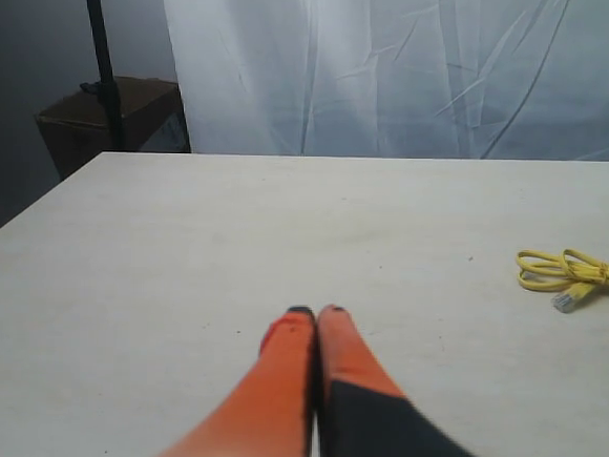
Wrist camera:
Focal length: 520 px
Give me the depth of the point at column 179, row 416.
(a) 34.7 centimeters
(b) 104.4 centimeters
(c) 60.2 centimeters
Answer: a
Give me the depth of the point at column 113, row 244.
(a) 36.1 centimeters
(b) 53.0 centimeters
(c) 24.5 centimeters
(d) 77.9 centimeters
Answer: b
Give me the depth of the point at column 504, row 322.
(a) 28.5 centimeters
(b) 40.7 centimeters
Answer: b
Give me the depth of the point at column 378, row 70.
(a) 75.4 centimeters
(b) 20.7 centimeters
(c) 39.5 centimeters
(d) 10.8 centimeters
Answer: a
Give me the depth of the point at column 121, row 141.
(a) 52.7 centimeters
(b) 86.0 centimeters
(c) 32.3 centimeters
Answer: b
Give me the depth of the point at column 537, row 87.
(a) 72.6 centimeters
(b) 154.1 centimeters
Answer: a
